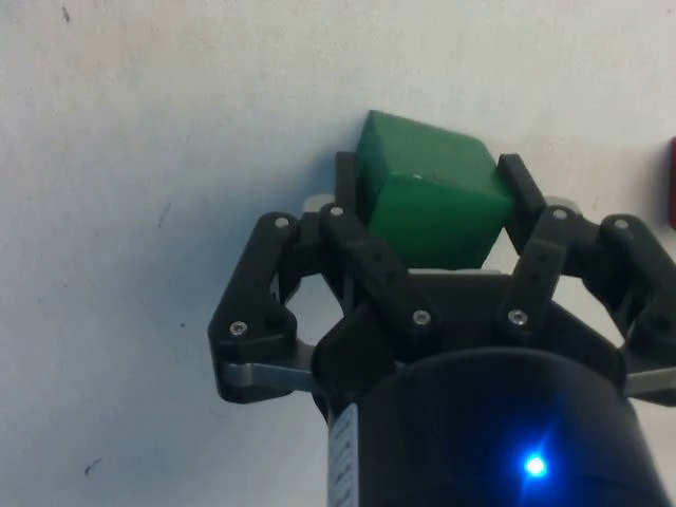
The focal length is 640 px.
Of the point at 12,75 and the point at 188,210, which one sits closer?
the point at 12,75

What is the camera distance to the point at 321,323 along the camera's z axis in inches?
12.62

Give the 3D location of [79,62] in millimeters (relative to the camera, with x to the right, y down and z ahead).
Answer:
(-91, -71, 227)

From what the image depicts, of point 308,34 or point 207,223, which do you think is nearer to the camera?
point 308,34

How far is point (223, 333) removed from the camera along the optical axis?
153mm

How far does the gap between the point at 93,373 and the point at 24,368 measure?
31 mm

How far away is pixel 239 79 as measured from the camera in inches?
9.40

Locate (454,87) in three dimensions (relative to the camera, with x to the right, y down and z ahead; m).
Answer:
(0.045, -0.070, 0.253)

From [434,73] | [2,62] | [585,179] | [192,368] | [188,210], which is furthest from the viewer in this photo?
[192,368]

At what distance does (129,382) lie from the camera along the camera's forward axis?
32.7 cm

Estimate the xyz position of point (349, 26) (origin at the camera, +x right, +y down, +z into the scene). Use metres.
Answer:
(0.003, -0.086, 0.233)

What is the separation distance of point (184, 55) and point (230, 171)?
4.9 cm

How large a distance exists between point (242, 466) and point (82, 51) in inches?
9.92

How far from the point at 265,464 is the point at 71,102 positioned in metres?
0.24

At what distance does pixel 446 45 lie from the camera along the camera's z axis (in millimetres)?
242

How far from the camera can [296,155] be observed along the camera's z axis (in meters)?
0.26

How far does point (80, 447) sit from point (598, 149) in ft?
0.99

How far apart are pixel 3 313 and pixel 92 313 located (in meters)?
0.04

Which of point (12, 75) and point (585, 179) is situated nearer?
point (12, 75)

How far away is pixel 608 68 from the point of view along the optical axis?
25.8 centimetres

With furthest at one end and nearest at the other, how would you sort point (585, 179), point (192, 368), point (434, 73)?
point (192, 368) > point (585, 179) > point (434, 73)

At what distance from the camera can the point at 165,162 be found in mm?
254

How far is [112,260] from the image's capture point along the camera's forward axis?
280 mm
